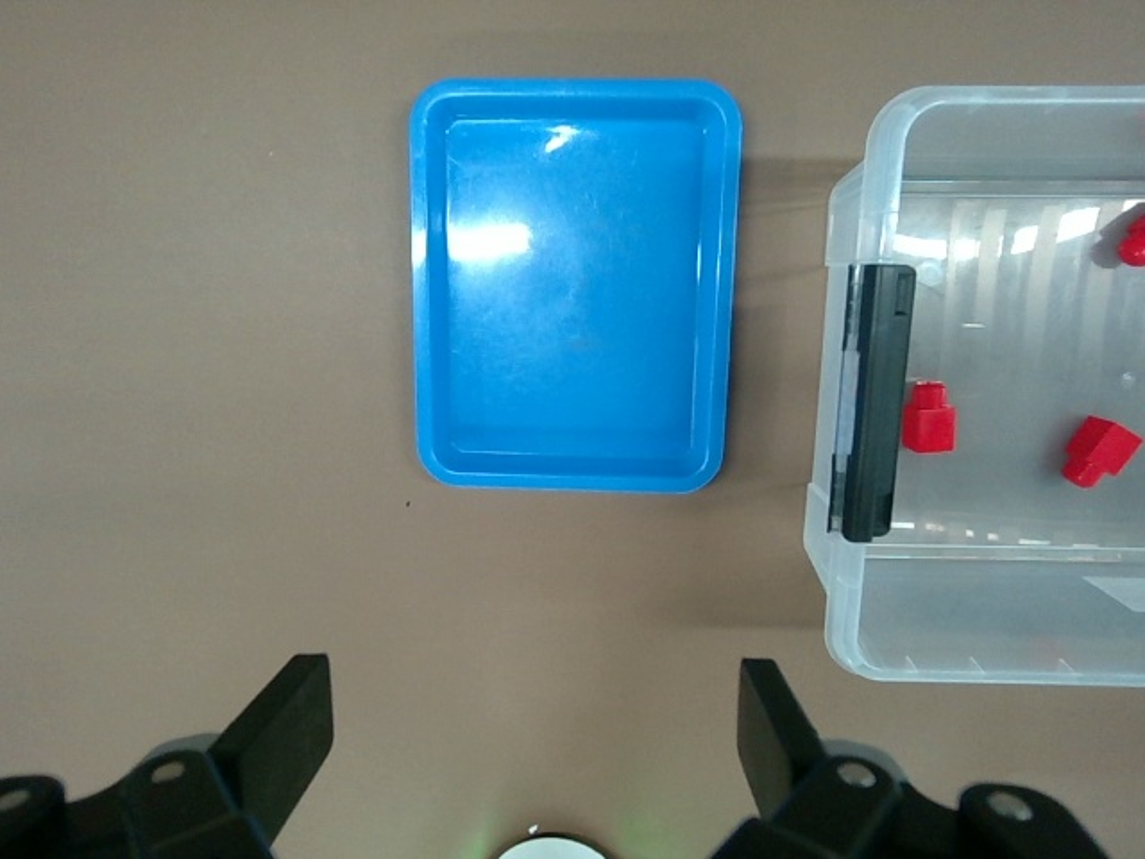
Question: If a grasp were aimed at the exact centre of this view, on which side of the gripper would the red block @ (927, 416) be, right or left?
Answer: Right.

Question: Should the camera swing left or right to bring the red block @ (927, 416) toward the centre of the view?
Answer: Right.

